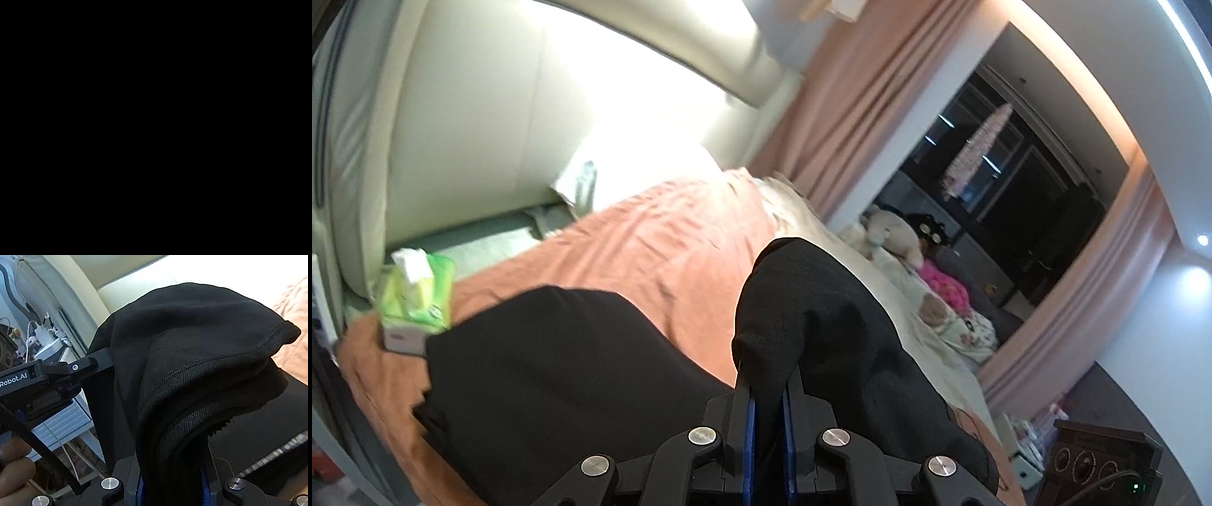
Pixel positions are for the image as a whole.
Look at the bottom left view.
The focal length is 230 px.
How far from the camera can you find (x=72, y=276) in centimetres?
65.3

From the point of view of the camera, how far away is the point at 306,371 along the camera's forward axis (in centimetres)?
47.7

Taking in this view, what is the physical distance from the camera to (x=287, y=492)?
1.124ft

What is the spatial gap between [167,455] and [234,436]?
0.292 metres

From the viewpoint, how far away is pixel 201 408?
80 millimetres

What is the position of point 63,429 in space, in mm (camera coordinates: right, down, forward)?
(-239, 128, 588)

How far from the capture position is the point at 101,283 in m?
0.760

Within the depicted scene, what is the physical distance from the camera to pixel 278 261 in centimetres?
79.8

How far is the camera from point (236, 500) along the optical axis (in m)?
0.070

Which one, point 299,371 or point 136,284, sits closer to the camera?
point 299,371

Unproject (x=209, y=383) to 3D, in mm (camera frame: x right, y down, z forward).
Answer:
(19, 1, 82)

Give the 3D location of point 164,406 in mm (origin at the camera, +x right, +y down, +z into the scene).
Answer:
(4, 9, 83)

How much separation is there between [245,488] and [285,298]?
0.709 metres

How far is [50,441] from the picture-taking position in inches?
23.05

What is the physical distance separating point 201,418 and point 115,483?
39 mm

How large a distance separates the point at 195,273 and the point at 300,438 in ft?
2.119

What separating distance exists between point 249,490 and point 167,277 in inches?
30.64

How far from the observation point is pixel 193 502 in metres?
0.090

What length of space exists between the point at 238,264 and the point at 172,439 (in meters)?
0.872
